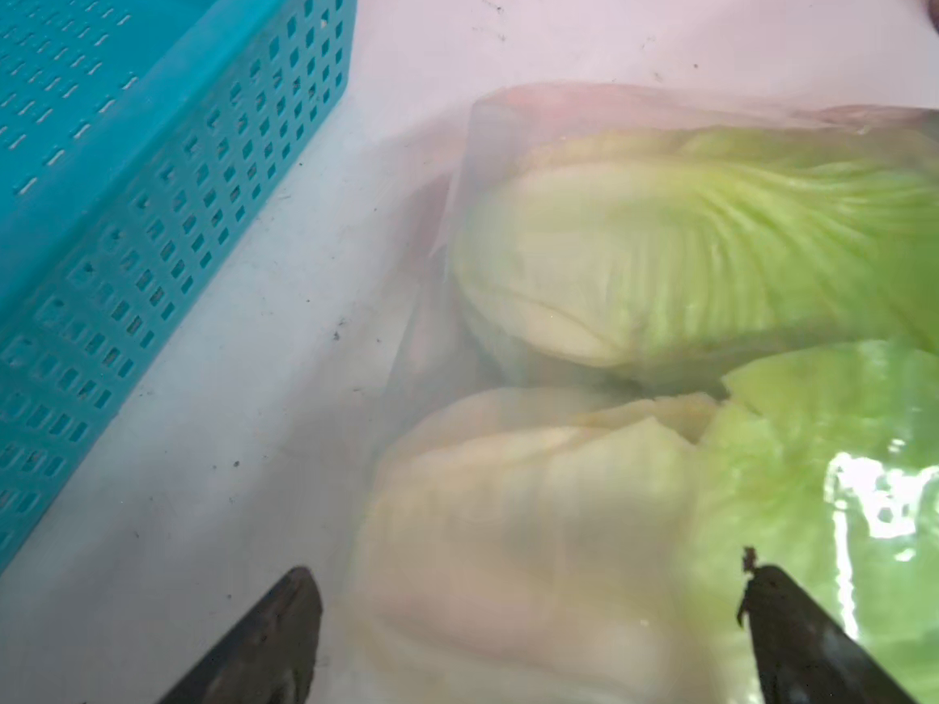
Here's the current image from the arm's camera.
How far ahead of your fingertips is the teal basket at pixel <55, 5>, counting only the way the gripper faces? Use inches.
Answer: Close to 9.3 in.
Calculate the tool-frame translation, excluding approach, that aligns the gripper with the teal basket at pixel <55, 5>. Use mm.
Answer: The gripper should go 234 mm to the left and 87 mm up.
